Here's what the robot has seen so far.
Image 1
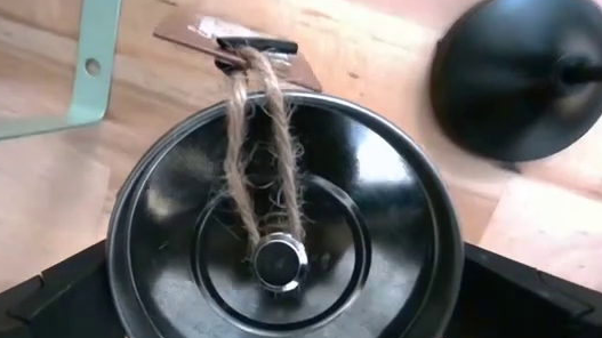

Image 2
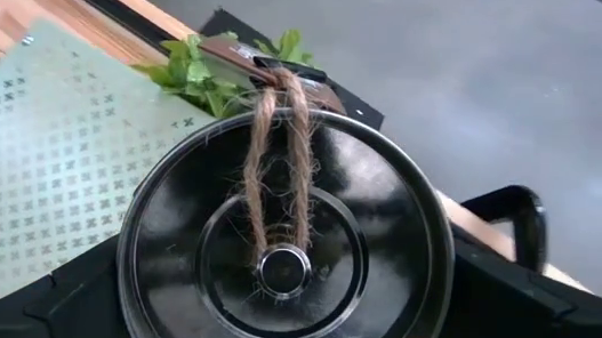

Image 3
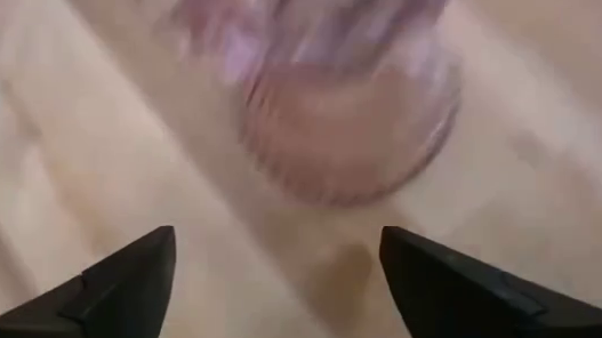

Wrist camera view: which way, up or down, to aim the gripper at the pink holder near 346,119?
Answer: up
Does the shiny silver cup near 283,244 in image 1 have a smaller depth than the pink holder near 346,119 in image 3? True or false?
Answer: true
